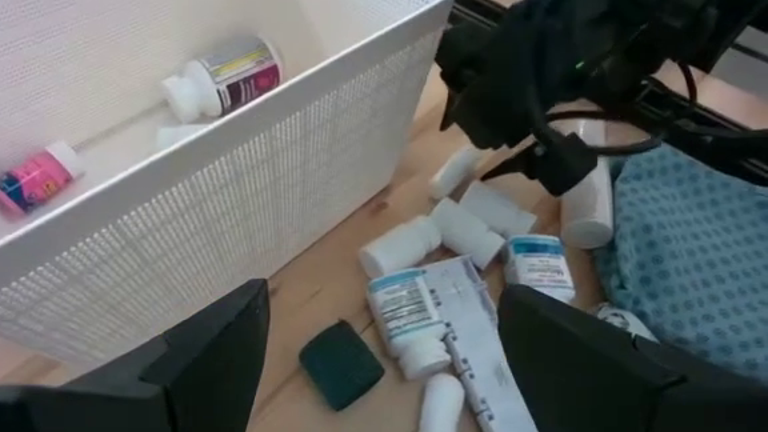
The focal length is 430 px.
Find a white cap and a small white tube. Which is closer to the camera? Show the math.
White cap: pixel (62, 151), depth ~ 43.7 cm
Small white tube: pixel (443, 391), depth ~ 33.1 cm
Depths: 33.1 < 43.7
Closer to the camera: small white tube
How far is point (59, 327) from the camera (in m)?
0.229
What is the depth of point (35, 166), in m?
0.420
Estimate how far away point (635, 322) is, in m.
0.355
